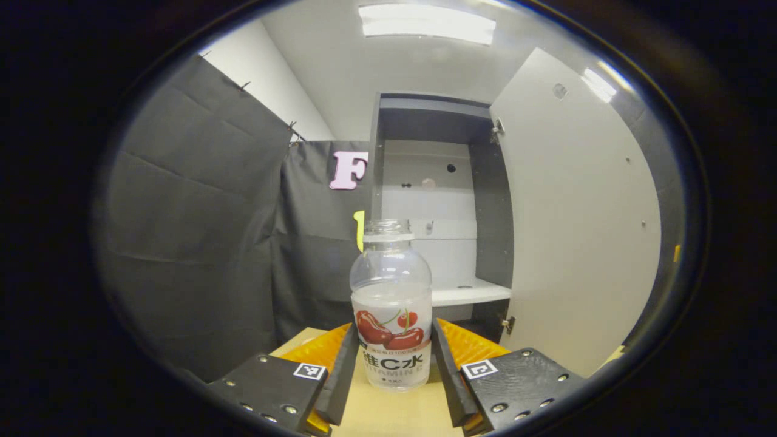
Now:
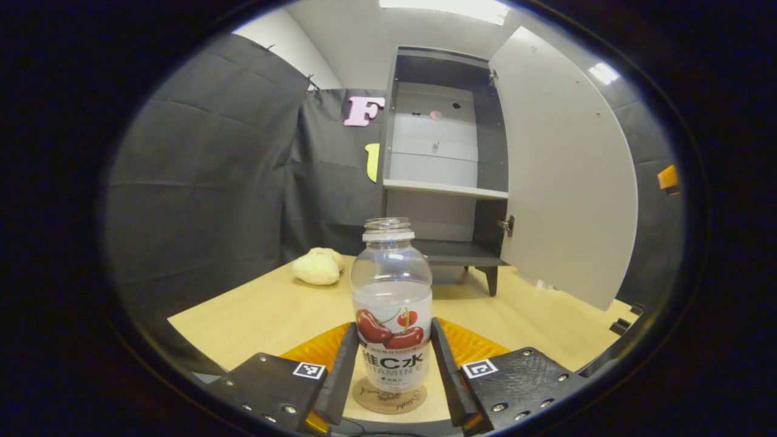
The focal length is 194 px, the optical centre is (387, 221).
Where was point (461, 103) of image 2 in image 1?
[457, 164]
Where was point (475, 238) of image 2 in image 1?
[475, 319]
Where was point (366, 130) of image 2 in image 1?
[354, 195]
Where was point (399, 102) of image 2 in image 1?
[386, 169]
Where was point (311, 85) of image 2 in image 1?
[293, 135]
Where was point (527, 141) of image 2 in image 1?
[541, 241]
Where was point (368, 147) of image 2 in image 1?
[356, 215]
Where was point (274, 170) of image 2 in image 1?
[259, 242]
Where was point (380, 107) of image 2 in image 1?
[367, 165]
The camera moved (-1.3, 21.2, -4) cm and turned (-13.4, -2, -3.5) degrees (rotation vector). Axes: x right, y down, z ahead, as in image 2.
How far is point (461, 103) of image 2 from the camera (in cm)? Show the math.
In image 1: (457, 164)
Lens distortion: too large to triangulate
Estimated depth ≈ 69.3 cm
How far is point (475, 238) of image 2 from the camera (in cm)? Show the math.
In image 1: (475, 319)
Lens distortion: too large to triangulate
Estimated depth ≈ 68.1 cm
